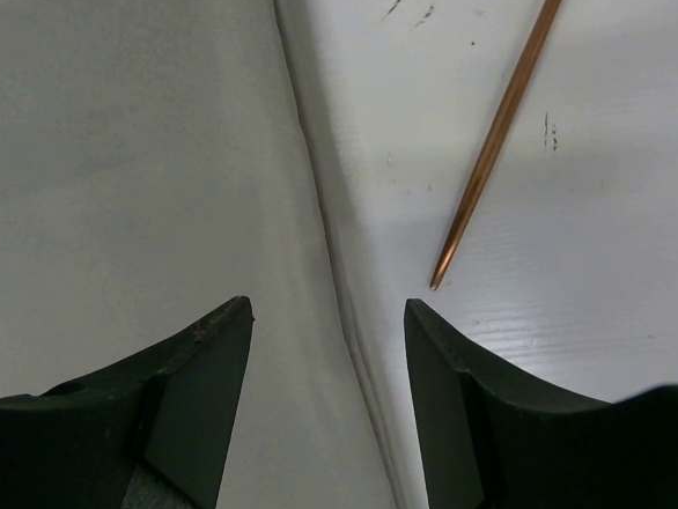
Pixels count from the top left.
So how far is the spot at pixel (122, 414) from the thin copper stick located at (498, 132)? About 18.4 cm apart.
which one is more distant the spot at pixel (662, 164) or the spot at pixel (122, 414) The spot at pixel (662, 164) is more distant.
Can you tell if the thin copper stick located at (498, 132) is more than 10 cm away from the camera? yes
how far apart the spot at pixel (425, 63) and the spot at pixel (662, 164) That's roughly 11.3 cm.
